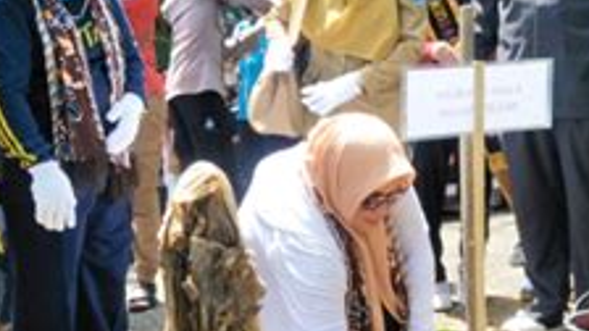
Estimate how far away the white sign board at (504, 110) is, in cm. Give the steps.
Opposite edges: (402, 105), (552, 95)
Real size ≈ 38.4 cm
Apparent size = √((552 − 402)² + (105 − 95)²) = 150 px
Focal length ≈ 1200 px
Distance = focal length × real size / apparent size = 1200 × 38.4 / 150 = 307.2 cm
